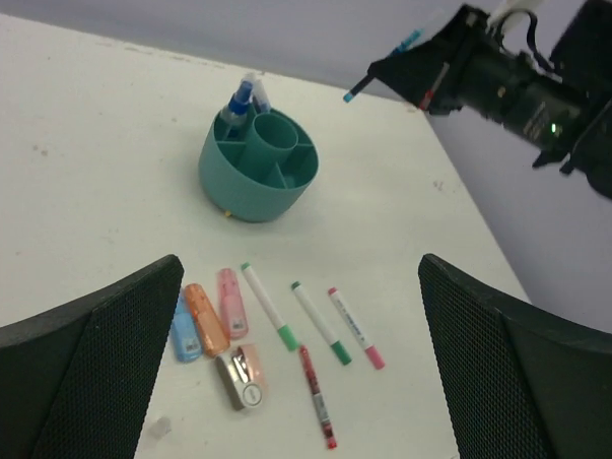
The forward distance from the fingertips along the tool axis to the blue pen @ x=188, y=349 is 9.0 centimeters.
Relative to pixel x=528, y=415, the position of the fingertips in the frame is higher.
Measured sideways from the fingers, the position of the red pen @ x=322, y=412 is 1.4 centimeters right.
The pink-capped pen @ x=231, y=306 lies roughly 33.0 centimeters from the fingertips.
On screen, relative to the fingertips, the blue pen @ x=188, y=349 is lower.
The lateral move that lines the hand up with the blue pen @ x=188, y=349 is 12.5 centimeters left.
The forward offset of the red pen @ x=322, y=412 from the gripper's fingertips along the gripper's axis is 5.2 centimeters.
